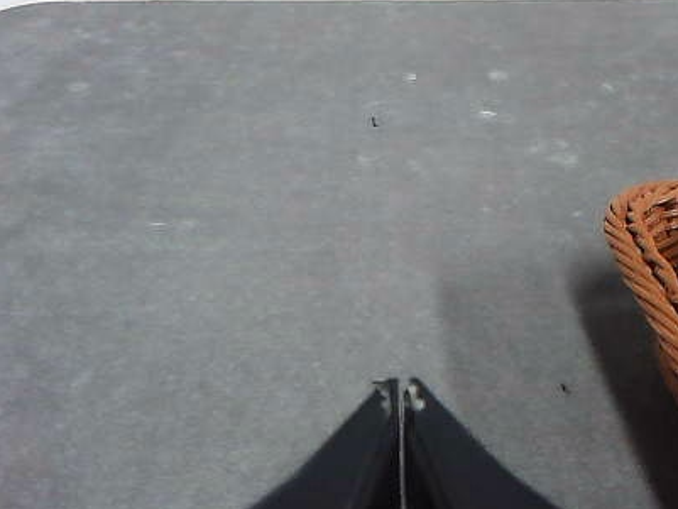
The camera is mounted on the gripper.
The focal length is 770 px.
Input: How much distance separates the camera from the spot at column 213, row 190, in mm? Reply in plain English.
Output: That's 435 mm.
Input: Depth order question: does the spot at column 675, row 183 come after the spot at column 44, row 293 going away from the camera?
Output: No.
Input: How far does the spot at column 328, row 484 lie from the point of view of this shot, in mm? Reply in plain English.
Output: I'd say 93 mm.
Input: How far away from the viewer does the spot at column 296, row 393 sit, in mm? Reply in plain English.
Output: 299 mm, roughly.
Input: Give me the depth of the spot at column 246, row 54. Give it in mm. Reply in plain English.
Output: About 614 mm from the camera.
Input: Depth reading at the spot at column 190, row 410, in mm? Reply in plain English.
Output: Its depth is about 294 mm.
